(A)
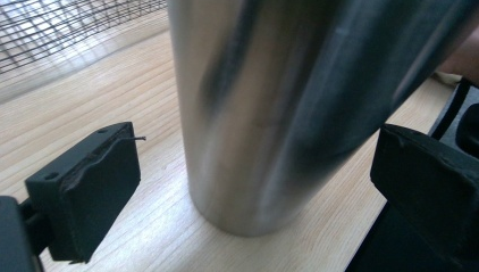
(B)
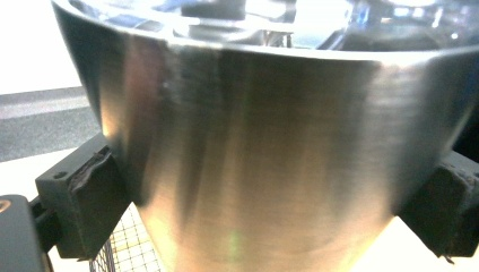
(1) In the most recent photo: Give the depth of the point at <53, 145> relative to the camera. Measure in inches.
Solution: 44.9
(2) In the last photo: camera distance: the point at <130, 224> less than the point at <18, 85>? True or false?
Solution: True.
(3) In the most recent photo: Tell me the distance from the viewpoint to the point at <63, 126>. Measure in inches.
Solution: 49.1
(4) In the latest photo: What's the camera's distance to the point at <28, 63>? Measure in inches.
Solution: 49.0
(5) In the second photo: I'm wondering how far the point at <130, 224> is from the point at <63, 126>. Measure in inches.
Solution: 48.0
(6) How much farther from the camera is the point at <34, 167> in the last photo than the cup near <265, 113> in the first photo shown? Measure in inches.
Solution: 11.3
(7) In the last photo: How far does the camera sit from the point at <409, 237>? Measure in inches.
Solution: 13.2
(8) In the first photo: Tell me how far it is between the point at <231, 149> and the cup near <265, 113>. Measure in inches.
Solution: 1.0
